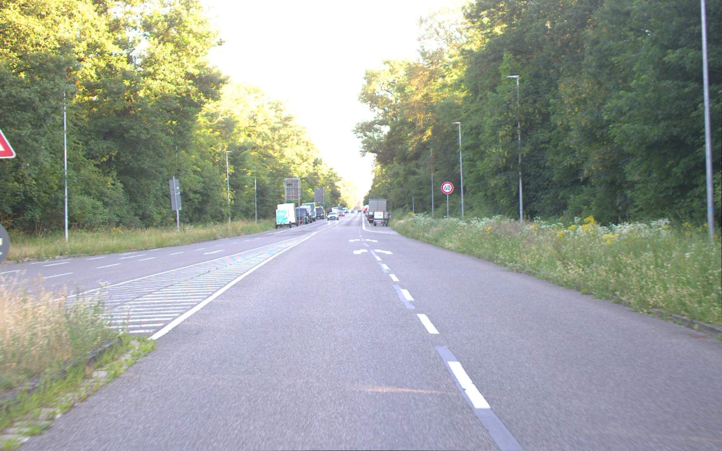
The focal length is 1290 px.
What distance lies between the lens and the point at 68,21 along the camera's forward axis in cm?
5932

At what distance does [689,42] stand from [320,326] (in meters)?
25.1

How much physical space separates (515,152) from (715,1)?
3421 cm

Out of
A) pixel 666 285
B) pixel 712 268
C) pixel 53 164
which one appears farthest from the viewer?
pixel 53 164

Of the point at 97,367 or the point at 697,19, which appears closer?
the point at 97,367

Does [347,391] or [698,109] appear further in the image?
[698,109]

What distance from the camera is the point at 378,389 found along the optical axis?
11.0 m

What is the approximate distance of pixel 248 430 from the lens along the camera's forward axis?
29.5 ft

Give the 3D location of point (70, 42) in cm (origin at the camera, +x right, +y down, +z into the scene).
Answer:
(-1288, -793, 5771)

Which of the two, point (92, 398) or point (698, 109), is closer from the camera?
point (92, 398)

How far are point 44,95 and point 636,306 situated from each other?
3928cm

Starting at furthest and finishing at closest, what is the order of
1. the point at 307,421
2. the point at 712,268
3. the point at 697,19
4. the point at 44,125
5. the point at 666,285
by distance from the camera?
the point at 44,125, the point at 697,19, the point at 666,285, the point at 712,268, the point at 307,421

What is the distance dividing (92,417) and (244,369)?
3125mm

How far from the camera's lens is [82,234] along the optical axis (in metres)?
69.9

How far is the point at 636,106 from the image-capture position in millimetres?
37031

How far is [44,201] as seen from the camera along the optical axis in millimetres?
67127

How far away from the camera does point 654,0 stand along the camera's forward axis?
38.0m

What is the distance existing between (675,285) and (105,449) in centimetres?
1290

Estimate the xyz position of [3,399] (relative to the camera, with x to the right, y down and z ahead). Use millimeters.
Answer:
(-2542, 1272, 9224)

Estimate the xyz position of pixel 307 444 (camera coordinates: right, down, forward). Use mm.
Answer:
(-340, 1458, 8459)

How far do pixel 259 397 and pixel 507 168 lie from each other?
6370 cm

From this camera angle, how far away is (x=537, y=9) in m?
72.2

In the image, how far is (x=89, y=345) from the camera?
11.9 meters
